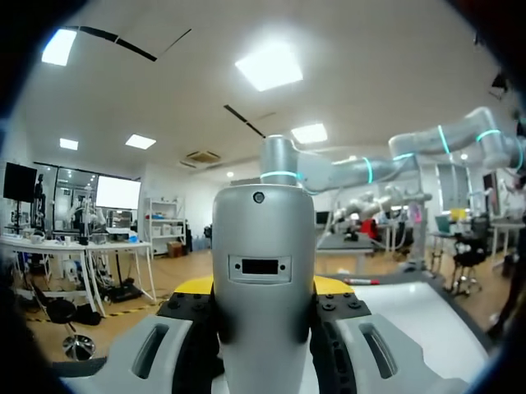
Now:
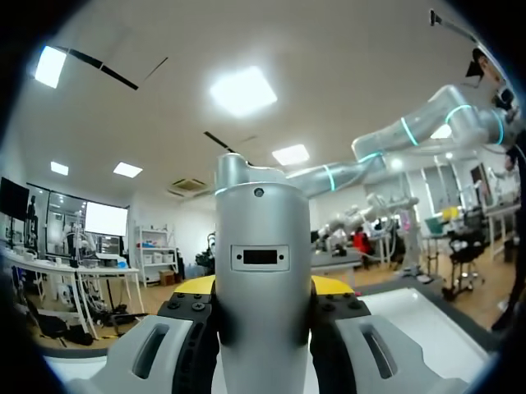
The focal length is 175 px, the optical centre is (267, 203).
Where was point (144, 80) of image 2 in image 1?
[163, 52]
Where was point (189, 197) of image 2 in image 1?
[201, 169]
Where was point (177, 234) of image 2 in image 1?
[187, 205]
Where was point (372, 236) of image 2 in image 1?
[380, 223]
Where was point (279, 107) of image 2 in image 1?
[304, 87]
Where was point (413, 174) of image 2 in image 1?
[427, 168]
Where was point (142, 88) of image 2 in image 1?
[161, 59]
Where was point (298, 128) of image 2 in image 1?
[320, 109]
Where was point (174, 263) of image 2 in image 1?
[182, 235]
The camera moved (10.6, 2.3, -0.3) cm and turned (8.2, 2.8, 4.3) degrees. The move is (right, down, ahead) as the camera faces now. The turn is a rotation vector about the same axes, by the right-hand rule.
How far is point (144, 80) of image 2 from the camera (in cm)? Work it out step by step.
In image 1: (163, 52)
Lens distortion: too large to triangulate
Depth ≈ 118.4 cm
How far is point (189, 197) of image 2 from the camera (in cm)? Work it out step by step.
In image 1: (201, 169)
Lens distortion: too large to triangulate
Depth ≈ 511.9 cm
